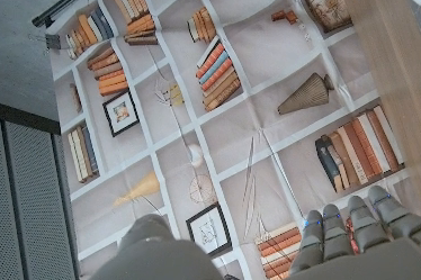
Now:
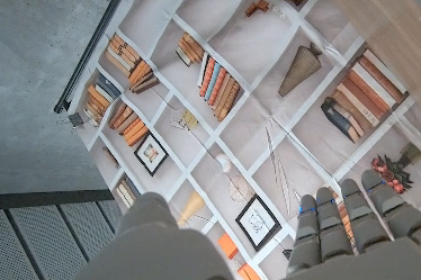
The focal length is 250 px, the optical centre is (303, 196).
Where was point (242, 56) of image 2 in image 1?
[253, 57]
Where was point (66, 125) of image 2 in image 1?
[41, 43]
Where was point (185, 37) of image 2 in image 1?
[202, 12]
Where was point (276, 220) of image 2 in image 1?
[229, 240]
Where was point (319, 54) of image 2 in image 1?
[330, 89]
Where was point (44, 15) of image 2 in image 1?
out of view
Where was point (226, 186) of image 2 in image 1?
[189, 180]
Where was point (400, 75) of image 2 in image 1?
[401, 144]
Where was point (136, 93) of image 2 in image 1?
[129, 44]
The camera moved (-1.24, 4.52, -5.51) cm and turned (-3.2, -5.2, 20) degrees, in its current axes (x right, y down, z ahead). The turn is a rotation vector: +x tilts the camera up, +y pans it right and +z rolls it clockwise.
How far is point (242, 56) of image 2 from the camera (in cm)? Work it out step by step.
Same point in image 1: (253, 57)
Lens distortion: small, but non-square pixels can throw off triangulation
Depth ~ 66.9 cm
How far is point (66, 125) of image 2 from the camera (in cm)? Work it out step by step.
Same point in image 1: (41, 43)
Lens distortion: small, but non-square pixels can throw off triangulation
Depth ~ 110.0 cm
